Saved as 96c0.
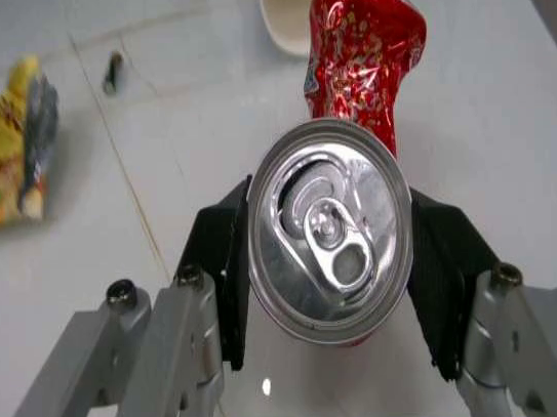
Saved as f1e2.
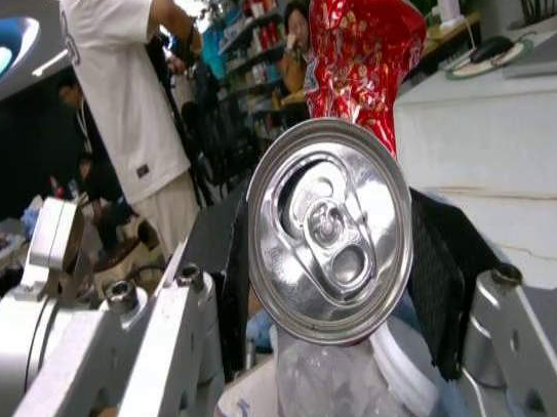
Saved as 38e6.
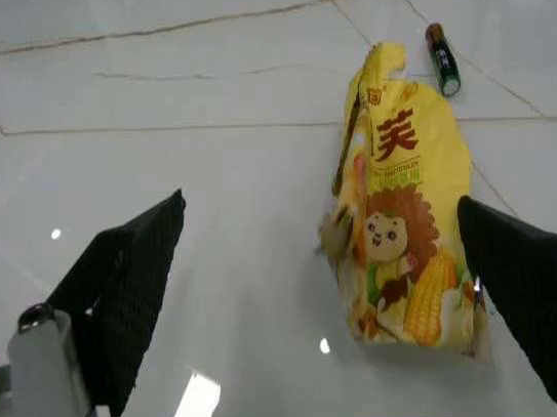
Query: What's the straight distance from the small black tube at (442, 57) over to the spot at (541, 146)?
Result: 6.1 centimeters
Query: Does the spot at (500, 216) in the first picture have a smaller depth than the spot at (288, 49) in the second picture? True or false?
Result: true
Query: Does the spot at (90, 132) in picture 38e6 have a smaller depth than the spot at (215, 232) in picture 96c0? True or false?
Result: false
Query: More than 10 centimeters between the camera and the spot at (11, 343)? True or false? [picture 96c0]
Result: true
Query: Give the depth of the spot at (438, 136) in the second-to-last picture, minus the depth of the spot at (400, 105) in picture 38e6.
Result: 55.0 centimeters
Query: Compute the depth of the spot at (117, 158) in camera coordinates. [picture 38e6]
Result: 21.4 centimeters
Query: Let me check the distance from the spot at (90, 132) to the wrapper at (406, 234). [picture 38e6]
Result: 21.8 centimeters
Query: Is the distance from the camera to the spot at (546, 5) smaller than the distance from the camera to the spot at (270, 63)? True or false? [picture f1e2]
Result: true
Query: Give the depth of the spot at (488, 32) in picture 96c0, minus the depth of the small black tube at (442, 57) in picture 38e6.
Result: 7.0 centimeters
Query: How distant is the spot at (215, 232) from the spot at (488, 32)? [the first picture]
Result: 26.3 centimeters
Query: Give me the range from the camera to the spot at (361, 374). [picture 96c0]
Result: 14.3 centimeters
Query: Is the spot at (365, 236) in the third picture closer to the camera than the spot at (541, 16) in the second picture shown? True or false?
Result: true
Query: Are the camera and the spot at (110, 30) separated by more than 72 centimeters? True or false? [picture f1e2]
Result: true
